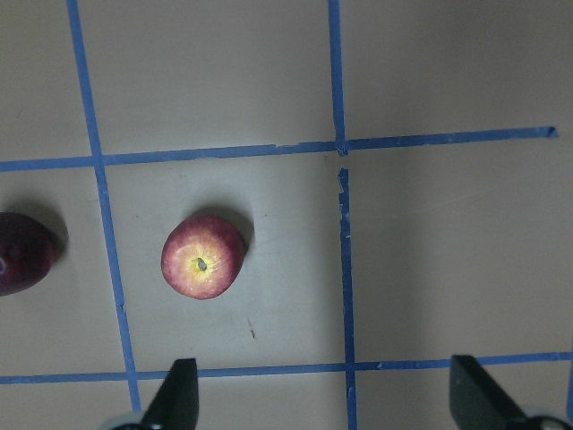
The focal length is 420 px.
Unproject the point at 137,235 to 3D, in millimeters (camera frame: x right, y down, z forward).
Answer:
(-155, 19, 425)

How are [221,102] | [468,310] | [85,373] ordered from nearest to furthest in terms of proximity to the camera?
[221,102]
[468,310]
[85,373]

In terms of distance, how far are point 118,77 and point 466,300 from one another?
41.0 centimetres

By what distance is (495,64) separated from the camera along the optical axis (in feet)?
1.241

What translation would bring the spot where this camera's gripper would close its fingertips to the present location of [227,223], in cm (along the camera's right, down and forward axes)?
(-7.1, -5.1, 23.8)

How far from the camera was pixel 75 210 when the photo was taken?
42.1 cm

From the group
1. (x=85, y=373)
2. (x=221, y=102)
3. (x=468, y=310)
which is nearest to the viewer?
(x=221, y=102)

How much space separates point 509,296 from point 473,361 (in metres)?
0.340

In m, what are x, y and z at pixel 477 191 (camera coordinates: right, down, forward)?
(0.184, -0.025, 0.406)

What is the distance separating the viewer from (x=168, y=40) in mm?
381

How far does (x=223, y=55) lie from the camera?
38.3 centimetres

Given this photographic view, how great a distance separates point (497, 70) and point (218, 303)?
0.354 meters

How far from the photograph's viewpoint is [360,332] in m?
0.444

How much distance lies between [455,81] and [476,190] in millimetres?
106

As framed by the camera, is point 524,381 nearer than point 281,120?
No

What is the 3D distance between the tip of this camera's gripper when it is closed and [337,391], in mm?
332

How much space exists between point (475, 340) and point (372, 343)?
0.362ft

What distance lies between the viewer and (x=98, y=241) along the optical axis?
1.403 feet

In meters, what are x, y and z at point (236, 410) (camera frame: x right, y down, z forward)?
(-0.059, 0.220, 0.470)

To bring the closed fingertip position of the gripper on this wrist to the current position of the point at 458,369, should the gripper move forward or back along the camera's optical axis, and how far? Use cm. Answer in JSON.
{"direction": "back", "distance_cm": 2.3}

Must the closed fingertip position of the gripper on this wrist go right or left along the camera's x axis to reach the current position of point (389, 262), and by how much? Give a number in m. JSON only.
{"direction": "right", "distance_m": 0.090}

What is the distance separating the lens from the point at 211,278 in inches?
14.50

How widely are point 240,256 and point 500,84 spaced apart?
28.8cm

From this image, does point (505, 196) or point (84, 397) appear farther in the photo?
point (84, 397)

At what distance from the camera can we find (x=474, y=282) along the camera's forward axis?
428mm

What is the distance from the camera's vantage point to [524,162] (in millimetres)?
398
